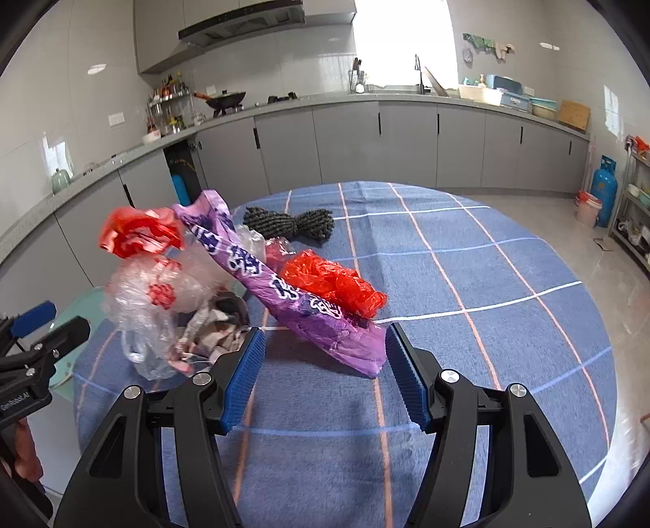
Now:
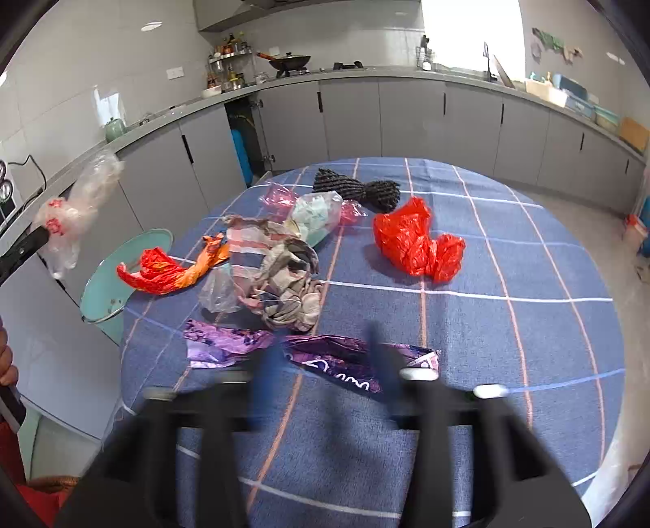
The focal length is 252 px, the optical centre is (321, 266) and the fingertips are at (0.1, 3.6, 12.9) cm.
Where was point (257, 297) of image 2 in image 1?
[187, 361]
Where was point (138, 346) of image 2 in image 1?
[88, 412]
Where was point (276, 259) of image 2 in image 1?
[202, 324]
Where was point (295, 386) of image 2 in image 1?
[242, 445]
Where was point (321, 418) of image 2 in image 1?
[275, 476]
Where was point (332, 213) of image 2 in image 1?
[257, 256]
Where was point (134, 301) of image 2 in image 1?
[80, 365]
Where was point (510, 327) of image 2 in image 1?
[473, 341]
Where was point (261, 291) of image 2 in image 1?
[189, 354]
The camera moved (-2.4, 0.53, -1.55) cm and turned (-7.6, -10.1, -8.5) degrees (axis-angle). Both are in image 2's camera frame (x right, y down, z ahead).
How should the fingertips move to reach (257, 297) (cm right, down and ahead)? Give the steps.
In image 1: (187, 361)
Lens distortion: too large to triangulate
Estimated depth ≈ 18.8 cm
Right of the camera ≈ -4.9 cm
Down from the camera ≈ 2.4 cm
From the fingertips = (right, down, depth) - fingertips = (-4.9, 2.4, 18.8) - (0.1, 3.6, 12.9) = (-5.0, -1.2, 5.9) cm
Is that point where the fingertips would close? no
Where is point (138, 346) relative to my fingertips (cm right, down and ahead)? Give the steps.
In image 1: (88, 412)
Lens distortion: too large to triangulate
Estimated depth ≈ 18.7 cm
Right of the camera ≈ -17.8 cm
Down from the camera ≈ 7.8 cm
From the fingertips = (right, down, depth) - fingertips = (-17.8, 7.8, 18.7) - (0.1, 3.6, 12.9) = (-17.9, 4.2, 5.8) cm
Is that point where the fingertips would close? no
